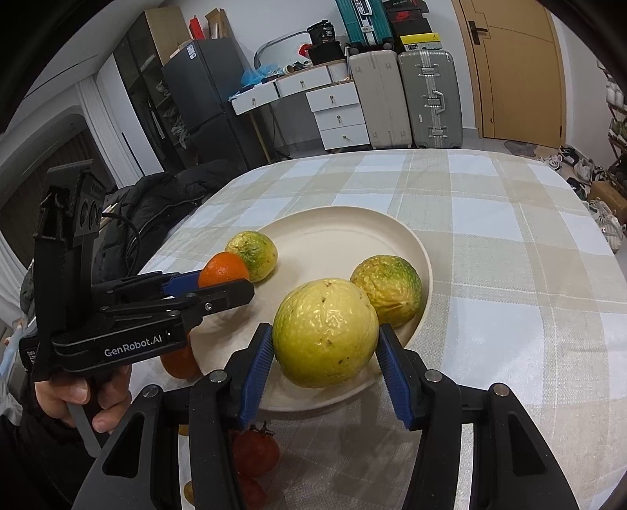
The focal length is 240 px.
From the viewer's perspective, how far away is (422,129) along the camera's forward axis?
4.074ft

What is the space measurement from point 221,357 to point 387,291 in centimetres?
13.2

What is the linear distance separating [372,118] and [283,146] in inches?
41.07

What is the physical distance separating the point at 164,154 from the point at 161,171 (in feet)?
0.781

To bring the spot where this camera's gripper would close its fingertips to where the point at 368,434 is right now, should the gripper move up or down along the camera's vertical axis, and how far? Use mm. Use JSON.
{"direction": "down", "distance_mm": 57}

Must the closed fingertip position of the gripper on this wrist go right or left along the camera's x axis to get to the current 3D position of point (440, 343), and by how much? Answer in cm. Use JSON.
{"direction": "right", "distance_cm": 7.5}

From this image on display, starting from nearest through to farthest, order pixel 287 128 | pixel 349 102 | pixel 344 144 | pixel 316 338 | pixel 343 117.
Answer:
pixel 316 338 < pixel 349 102 < pixel 343 117 < pixel 344 144 < pixel 287 128

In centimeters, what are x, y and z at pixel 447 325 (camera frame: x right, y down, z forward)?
(8.4, 3.7, 14.8)

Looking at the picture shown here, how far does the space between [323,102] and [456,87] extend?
86.6cm

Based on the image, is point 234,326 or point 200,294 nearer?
point 200,294

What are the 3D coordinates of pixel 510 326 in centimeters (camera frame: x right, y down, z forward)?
(13.0, 3.8, 12.9)

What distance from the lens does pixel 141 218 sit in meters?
0.554

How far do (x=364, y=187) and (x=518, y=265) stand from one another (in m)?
0.222

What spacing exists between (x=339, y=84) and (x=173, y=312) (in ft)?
5.363

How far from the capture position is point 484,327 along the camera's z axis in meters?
0.137

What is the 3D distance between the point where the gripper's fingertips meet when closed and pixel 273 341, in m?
0.032

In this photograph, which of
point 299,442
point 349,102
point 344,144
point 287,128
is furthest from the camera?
point 287,128

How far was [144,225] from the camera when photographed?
552 mm

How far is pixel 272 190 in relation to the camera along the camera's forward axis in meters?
0.394

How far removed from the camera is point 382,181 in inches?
12.44

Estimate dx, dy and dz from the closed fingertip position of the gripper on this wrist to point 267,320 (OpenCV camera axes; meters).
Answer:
(-0.049, 0.003, 0.062)

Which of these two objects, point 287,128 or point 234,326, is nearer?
point 234,326

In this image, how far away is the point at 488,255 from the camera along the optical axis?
17.7 centimetres

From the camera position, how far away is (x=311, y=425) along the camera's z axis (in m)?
0.127

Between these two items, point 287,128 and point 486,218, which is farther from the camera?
point 287,128

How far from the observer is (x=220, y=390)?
70 millimetres

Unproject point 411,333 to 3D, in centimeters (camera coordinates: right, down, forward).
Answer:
(4.9, 3.5, 12.8)
